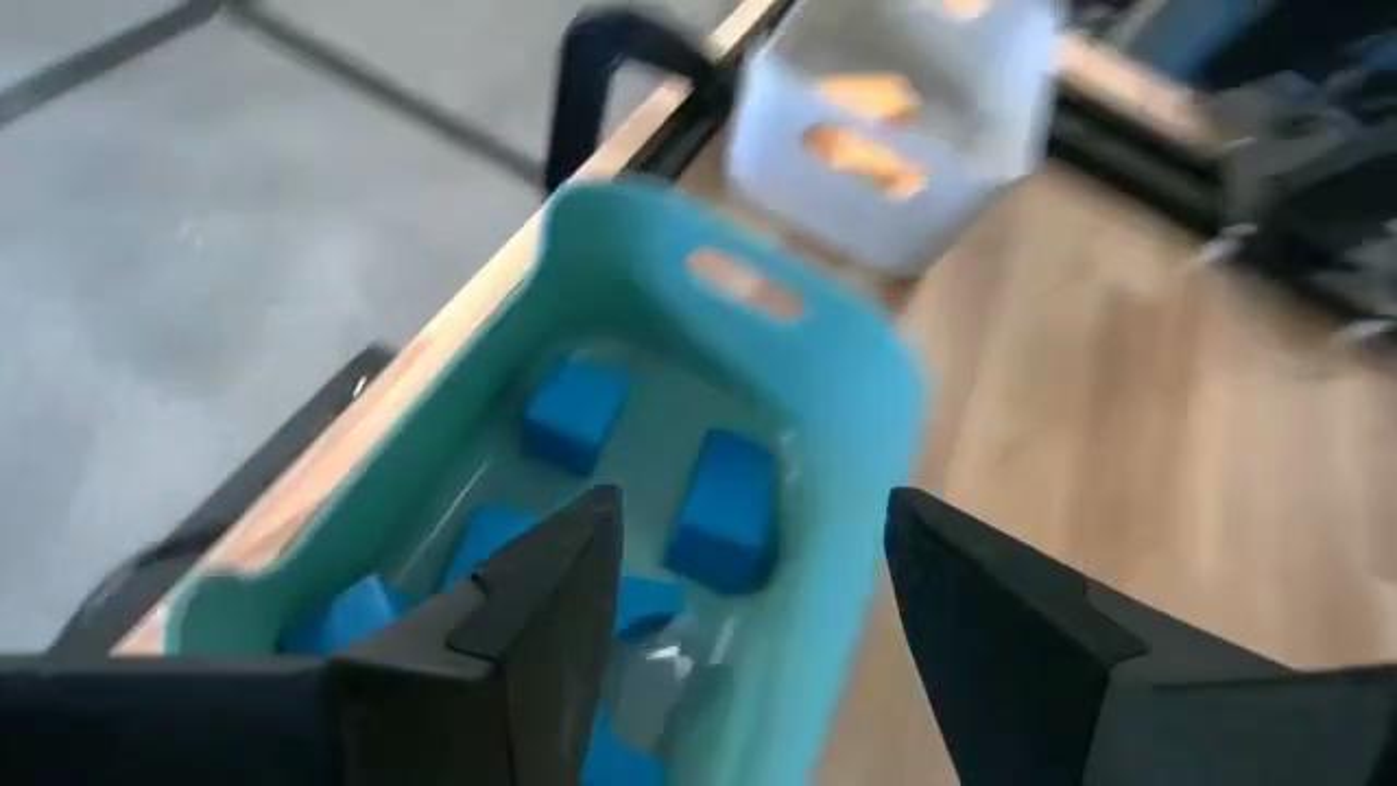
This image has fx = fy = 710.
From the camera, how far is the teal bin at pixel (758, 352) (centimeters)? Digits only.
27.9
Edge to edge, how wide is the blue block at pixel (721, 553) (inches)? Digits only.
1.4
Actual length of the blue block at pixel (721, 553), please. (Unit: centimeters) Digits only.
5.6
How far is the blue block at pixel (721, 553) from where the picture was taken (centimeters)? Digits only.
24.9
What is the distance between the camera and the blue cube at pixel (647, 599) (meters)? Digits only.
0.229
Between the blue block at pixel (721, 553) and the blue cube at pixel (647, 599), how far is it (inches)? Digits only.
1.3
